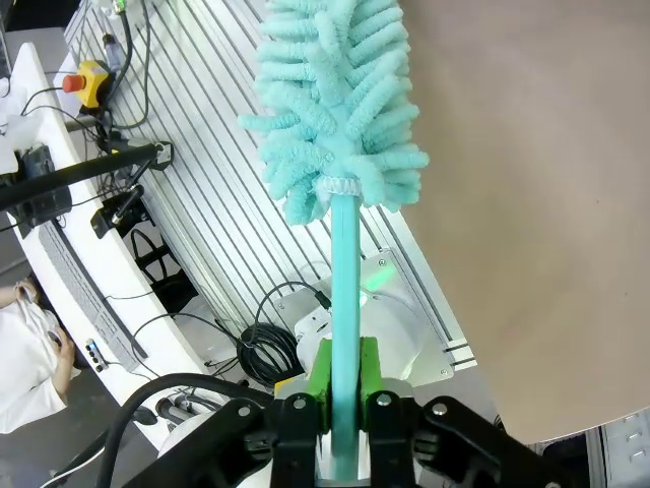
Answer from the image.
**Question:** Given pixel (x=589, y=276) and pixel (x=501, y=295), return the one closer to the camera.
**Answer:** pixel (x=589, y=276)

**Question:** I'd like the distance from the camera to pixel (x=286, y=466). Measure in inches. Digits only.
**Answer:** 3.0

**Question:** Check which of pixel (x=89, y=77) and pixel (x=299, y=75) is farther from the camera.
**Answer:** pixel (x=89, y=77)

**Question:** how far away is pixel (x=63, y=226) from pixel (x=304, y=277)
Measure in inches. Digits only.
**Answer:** 19.3

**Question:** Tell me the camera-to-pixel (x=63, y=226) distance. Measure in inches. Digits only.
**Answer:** 24.3

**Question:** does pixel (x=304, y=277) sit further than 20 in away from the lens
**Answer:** Yes.

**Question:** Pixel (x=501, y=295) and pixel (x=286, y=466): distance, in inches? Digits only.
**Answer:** 12.5

